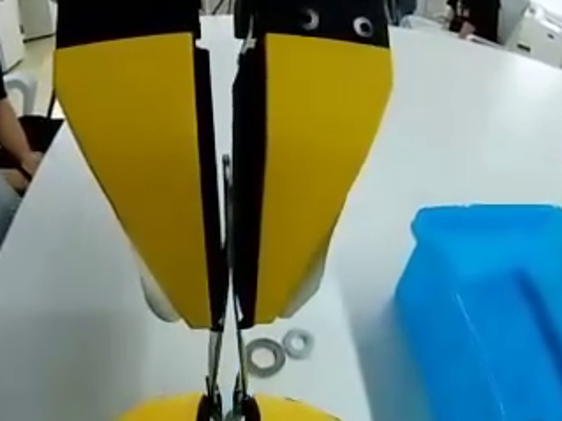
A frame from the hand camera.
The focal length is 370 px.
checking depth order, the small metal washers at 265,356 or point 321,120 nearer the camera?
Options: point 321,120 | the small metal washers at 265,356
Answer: point 321,120
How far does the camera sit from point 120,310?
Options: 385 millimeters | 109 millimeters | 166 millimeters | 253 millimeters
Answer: 166 millimeters
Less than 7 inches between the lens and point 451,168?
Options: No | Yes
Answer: No
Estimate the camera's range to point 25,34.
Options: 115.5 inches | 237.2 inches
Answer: 115.5 inches
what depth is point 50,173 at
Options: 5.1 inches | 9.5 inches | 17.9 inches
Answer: 9.5 inches
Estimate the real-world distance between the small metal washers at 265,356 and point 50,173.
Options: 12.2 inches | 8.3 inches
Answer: 8.3 inches
